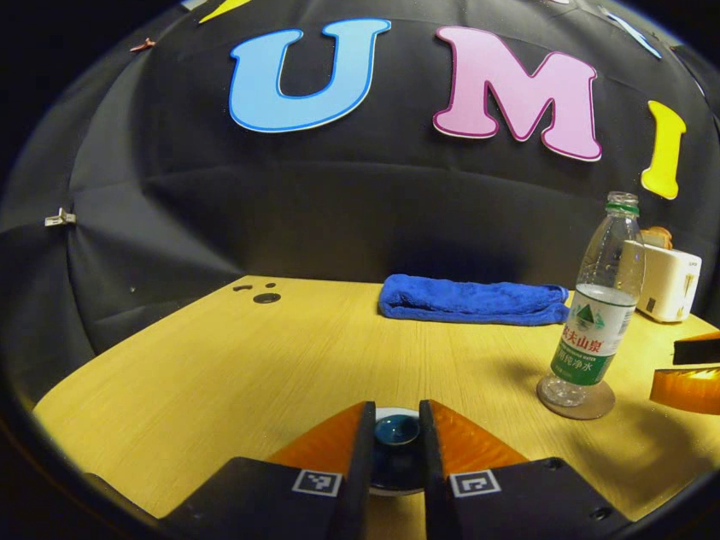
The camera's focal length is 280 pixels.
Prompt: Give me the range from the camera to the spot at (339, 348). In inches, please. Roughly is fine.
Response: 14

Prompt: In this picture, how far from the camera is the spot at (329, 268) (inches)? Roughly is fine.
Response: 24

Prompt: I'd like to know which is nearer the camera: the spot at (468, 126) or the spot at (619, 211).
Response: spot at (619, 211)

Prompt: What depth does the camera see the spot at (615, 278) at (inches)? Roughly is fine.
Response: 6

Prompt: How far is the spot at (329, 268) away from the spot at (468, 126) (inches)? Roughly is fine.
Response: 17

